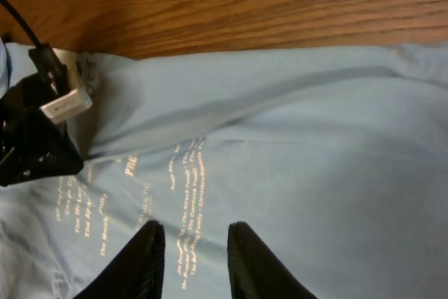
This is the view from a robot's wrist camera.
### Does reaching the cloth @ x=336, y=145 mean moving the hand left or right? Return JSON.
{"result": "right"}

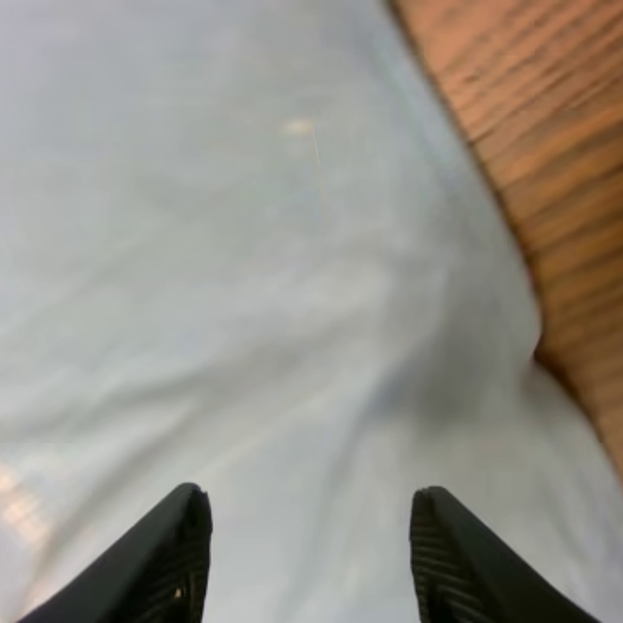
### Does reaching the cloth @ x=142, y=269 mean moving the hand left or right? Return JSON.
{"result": "left"}

